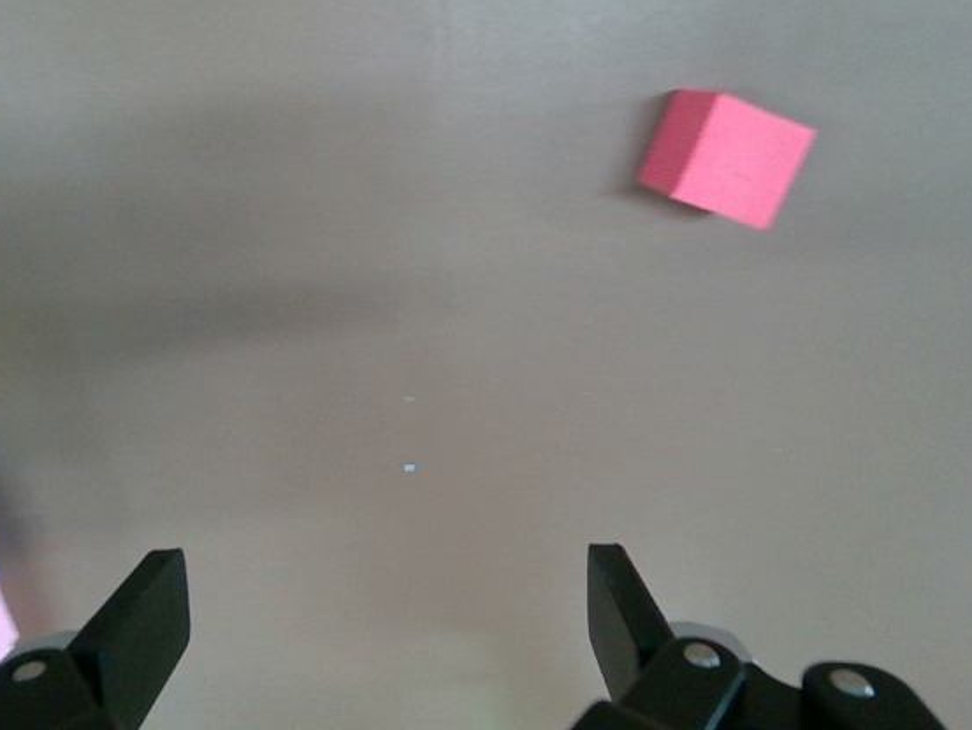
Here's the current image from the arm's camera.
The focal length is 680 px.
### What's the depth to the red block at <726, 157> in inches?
14.6 inches

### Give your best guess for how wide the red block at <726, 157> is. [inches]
2.4 inches

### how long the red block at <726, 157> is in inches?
3.3 inches

